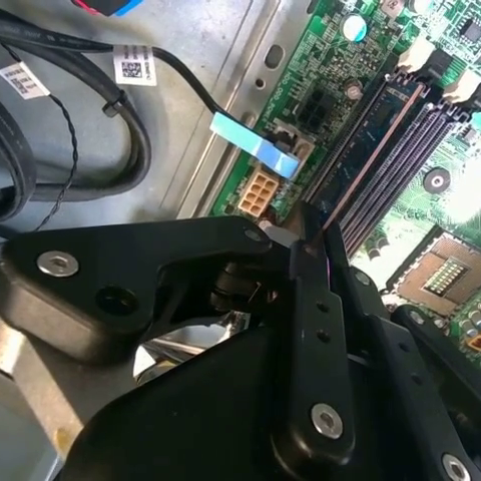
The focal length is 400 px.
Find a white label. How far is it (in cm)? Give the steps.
Position in the image: (133, 60)
Opposite edges: (114, 65), (154, 65)
Span in the image = 154 − 114 = 40 px
True span ≈ 1.3 cm
Depth = focal length × true span ÷ span in the image = 400 × 1.3 ÷ 40 = 13.0 cm
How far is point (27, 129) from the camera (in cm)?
17.0
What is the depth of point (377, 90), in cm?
14.5
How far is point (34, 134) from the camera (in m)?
0.171
